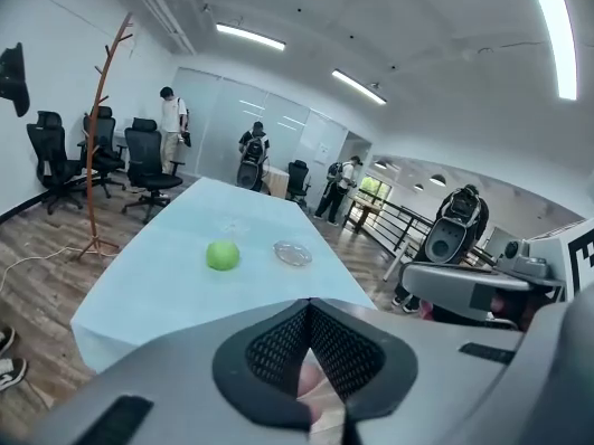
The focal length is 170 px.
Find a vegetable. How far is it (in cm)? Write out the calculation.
Pixel: (224, 257)
Edges: (223, 239), (223, 271)
Size in pixels = 271 - 239 = 32 px
Actual size ≈ 9.0 cm
Distance from the camera = focal length * actual size / size in pixels = 170 * 9.0 / 32 = 47.8 cm
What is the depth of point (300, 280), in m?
0.538
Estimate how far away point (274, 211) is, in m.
1.061
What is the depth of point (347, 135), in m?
4.150
